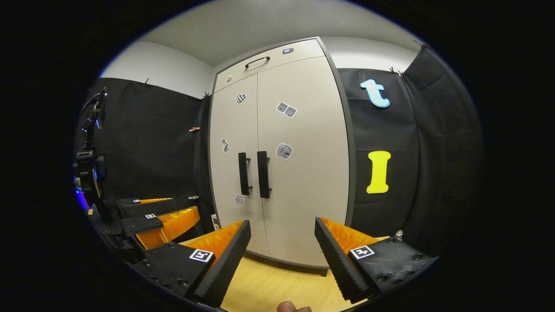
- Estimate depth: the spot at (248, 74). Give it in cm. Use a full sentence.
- From the lens, the spot at (248, 74) is about 43.1 centimeters away.
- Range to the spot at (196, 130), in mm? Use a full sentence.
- The range from the camera to the spot at (196, 130) is 1191 millimeters.
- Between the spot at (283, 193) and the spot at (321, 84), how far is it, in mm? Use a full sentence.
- The distance separating the spot at (321, 84) and the spot at (283, 193) is roughly 361 millimeters.
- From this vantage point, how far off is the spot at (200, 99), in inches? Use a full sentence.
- The spot at (200, 99) lies at roughly 47.9 inches from the camera.
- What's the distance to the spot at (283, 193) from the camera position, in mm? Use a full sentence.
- Looking through the camera, the spot at (283, 193) is about 380 millimeters away.
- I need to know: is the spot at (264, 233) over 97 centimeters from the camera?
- No.
